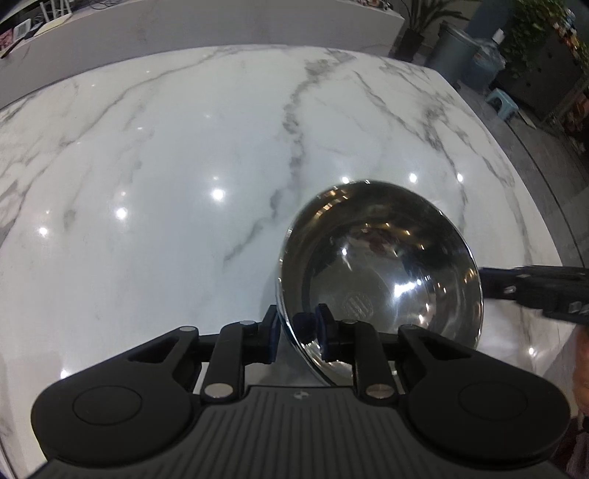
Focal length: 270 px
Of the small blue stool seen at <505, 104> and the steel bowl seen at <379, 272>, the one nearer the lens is the steel bowl.
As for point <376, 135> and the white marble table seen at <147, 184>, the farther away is point <376, 135>.
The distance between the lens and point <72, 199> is 186 millimetres.
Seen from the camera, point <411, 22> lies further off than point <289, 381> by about 986 millimetres.
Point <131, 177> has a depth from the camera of 208 millimetres.
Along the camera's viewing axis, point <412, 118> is 339 millimetres out.
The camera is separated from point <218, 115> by 260 millimetres.
